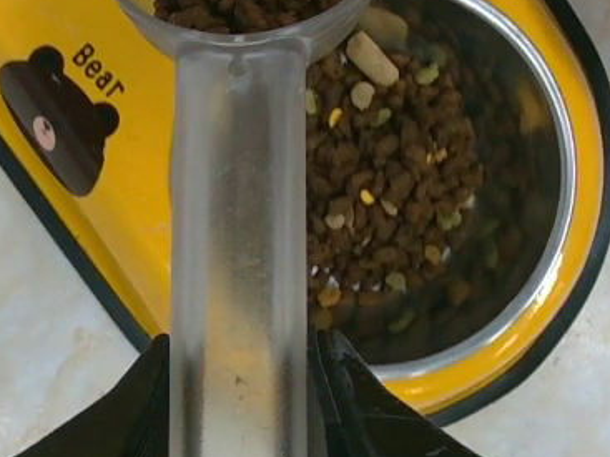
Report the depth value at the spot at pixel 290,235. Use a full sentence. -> The camera is separated from the spot at pixel 290,235 by 0.124 metres.
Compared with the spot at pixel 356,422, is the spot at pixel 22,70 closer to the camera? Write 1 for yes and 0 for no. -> 0
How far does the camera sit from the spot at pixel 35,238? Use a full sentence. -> The spot at pixel 35,238 sits 0.277 metres from the camera.
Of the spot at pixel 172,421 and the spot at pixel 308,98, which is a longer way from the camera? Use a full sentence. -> Between the spot at pixel 172,421 and the spot at pixel 308,98, the object deeper in the scene is the spot at pixel 308,98.
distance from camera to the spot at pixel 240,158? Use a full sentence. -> The range from the camera to the spot at pixel 240,158 is 0.125 metres.
